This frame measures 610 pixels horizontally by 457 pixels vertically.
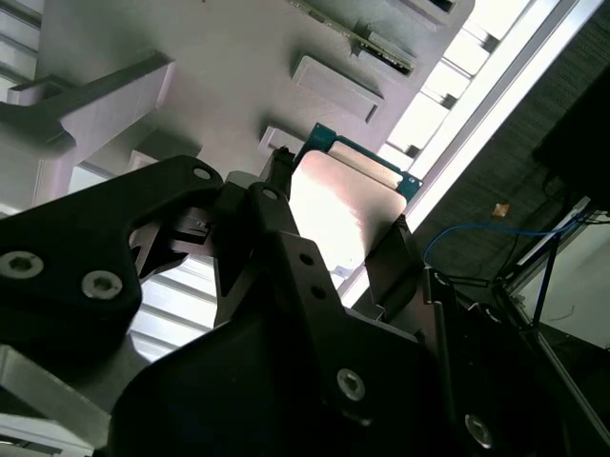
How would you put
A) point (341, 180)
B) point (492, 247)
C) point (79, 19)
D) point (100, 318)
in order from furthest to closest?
point (492, 247) > point (79, 19) > point (341, 180) > point (100, 318)

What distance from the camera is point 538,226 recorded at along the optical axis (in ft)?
4.18

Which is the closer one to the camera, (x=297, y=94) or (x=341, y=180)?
(x=341, y=180)

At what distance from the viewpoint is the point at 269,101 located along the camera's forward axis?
24.1 centimetres

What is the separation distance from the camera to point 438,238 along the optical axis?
130.1 centimetres

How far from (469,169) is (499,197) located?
15.4cm

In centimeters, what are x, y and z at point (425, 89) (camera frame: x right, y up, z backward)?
(7.9, 8.9, -24.5)

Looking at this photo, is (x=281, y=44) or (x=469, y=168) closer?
(x=281, y=44)

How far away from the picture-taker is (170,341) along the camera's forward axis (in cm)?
37.1

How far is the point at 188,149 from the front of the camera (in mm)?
253

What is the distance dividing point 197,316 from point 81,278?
30.6 centimetres

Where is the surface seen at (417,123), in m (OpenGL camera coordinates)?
(0.078, 0.071, -0.256)

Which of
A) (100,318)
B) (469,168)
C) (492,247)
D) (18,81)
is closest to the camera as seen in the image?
(100,318)

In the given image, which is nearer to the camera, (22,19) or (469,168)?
(22,19)

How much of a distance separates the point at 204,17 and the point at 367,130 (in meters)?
0.12

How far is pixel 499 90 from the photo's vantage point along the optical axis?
0.801 ft

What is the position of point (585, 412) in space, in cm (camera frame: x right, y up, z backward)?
(66.9, -44.3, -88.7)

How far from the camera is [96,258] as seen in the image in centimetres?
6.8

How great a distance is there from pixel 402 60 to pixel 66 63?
20.4 centimetres

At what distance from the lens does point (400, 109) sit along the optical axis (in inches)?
9.60

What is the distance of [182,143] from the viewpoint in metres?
0.26

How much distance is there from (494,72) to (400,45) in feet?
0.22
